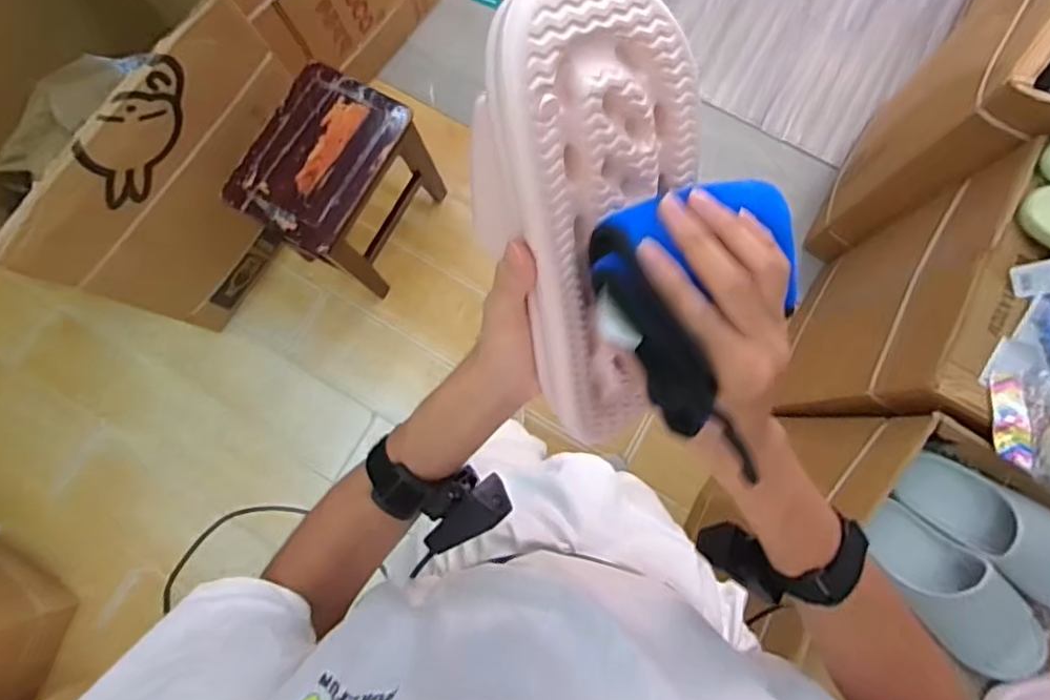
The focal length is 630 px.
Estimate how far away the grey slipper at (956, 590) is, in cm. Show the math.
Edges: (877, 506), (1033, 676)
Real size across the view ≈ 29.3 cm
Apparent size = √((1033 − 877)² + (676 − 506)²) = 231 px
Distance = focal length × real size ÷ apparent size = 630 × 29.3 ÷ 231 = 79.9 cm
